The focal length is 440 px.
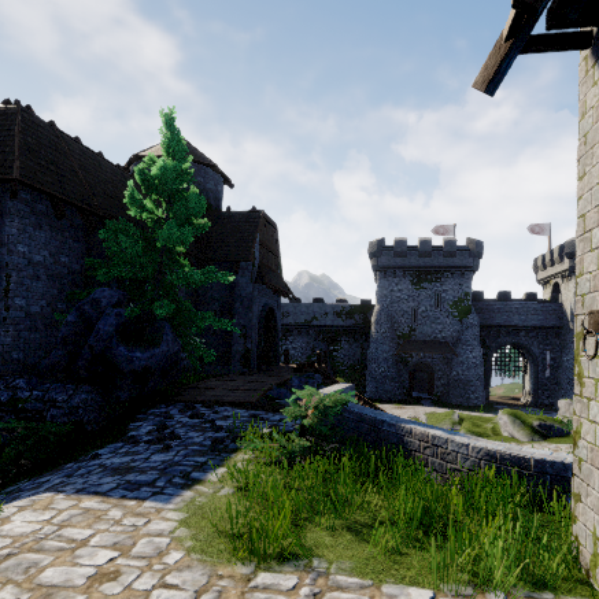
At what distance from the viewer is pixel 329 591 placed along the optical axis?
11.1ft

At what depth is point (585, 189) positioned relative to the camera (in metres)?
3.99

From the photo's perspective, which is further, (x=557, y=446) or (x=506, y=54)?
(x=557, y=446)

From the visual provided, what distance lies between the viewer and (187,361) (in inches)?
868

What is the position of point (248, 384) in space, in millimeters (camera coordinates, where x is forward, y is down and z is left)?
(17394, 3446, 1996)

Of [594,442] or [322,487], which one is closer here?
[594,442]

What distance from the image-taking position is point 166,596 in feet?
10.9

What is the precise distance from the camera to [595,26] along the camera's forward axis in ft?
12.4

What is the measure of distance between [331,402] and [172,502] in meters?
3.19

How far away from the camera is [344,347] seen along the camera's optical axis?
50.7 metres

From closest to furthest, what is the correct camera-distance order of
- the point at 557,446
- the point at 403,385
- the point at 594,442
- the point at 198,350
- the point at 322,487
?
the point at 594,442
the point at 322,487
the point at 198,350
the point at 557,446
the point at 403,385

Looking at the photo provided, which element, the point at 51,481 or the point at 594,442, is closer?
the point at 594,442

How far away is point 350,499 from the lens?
16.7 ft

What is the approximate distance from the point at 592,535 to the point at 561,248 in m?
49.8

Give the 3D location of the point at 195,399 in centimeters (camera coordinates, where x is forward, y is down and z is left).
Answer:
(1280, 297, 303)

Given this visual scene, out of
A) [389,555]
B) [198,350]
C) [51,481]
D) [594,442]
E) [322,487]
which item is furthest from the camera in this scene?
[198,350]

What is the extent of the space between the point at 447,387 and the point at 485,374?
5.74 m

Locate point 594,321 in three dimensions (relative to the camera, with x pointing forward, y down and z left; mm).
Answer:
(3657, 198, -2531)

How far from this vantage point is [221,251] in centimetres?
2382

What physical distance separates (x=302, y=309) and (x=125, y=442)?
42.9 metres

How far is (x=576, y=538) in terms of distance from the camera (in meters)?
3.79

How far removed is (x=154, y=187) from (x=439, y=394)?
126ft

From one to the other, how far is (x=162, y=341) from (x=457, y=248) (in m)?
39.5
